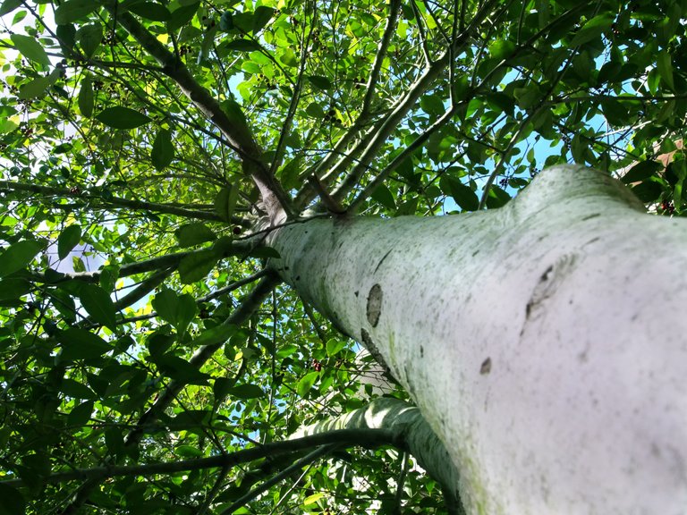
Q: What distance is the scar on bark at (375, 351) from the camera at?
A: 79.8 cm.
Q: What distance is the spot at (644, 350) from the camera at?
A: 45.6 cm.
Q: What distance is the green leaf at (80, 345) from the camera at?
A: 91.7 cm.
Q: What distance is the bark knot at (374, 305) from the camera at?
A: 74.6 cm.
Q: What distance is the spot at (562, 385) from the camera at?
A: 47.8 cm.
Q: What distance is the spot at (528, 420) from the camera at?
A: 48.9 cm.
